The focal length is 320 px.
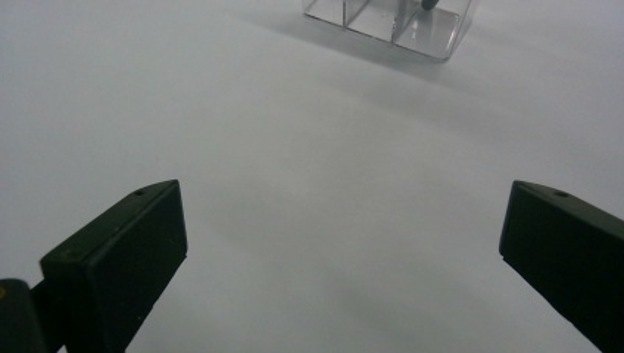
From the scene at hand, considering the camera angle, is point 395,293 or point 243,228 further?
point 243,228

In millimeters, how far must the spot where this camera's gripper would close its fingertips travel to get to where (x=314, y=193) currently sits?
77

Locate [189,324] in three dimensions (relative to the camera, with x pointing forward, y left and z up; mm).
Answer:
(160, 61, -74)

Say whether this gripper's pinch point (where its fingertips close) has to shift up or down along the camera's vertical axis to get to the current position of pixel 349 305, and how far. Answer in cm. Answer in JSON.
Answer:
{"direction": "down", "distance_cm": 5.7}

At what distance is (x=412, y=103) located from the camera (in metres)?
0.215

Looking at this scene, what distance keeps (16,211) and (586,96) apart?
37.3 centimetres

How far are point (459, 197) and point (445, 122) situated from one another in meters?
0.053

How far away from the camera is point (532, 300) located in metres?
0.151

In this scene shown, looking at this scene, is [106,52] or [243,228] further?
[106,52]

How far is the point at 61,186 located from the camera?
0.679 feet

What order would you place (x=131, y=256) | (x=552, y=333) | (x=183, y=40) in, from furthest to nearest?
(x=183, y=40) → (x=552, y=333) → (x=131, y=256)

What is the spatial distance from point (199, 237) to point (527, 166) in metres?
0.194

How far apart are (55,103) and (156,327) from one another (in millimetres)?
197

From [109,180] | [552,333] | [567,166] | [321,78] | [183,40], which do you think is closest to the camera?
[552,333]

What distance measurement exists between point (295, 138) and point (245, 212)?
0.058m

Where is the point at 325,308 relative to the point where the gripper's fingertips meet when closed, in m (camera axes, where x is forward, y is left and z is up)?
(0.045, 0.002, -0.059)

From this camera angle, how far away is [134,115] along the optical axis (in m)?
0.232

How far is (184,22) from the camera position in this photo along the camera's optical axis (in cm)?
28.0

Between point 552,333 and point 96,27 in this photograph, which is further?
point 96,27

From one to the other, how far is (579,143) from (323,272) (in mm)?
172

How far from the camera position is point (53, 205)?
7.88 inches

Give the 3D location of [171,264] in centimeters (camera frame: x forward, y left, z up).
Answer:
(8.4, 3.7, -2.3)

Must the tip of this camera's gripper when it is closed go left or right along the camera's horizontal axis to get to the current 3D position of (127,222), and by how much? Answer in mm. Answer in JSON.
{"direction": "left", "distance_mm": 48}

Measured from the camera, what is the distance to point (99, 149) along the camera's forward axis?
21.9 centimetres

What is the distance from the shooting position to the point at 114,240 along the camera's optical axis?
6.2 cm

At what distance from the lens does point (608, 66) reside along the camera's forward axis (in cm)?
21.9

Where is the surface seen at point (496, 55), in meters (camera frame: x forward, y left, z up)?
(0.232, -0.135, 0.088)
